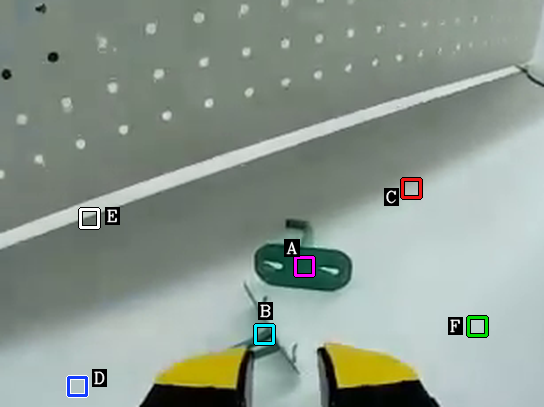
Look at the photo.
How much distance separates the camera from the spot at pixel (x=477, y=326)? 152 millimetres.
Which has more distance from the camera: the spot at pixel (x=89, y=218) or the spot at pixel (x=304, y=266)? The spot at pixel (x=89, y=218).
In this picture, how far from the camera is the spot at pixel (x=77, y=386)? 135 millimetres.
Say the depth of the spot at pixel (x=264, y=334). 156 millimetres.
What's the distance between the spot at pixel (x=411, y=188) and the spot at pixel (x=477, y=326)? 100 millimetres.
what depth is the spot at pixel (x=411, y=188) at 223 millimetres.
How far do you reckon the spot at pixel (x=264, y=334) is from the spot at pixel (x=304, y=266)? 36 millimetres.
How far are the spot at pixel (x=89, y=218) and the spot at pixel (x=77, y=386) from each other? 107 millimetres.
